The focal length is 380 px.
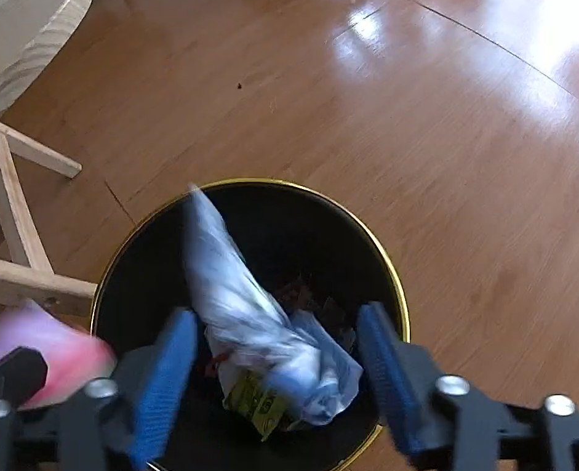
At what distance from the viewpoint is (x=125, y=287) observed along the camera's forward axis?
30.9 cm

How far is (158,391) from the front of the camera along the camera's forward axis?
0.08 m

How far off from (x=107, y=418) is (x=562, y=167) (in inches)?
28.45

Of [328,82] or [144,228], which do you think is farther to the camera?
[328,82]

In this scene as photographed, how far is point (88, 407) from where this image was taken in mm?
64

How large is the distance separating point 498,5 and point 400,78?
1.453ft

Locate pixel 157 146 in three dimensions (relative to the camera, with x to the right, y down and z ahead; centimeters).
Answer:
(-25.3, -16.9, 67.9)

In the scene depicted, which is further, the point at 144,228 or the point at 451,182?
the point at 451,182

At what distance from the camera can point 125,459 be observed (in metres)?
0.06

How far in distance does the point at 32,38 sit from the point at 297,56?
0.66m

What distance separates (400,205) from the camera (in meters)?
0.56

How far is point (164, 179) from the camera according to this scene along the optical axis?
0.64 meters

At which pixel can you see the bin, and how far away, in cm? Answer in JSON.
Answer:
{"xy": [391, 286], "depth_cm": 25.3}

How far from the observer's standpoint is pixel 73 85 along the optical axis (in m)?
0.82

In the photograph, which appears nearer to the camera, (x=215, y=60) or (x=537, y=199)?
(x=537, y=199)

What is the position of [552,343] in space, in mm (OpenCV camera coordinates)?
(383, 161, 436)

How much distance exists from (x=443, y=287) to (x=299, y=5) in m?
0.73

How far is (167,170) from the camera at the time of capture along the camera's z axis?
2.138 feet
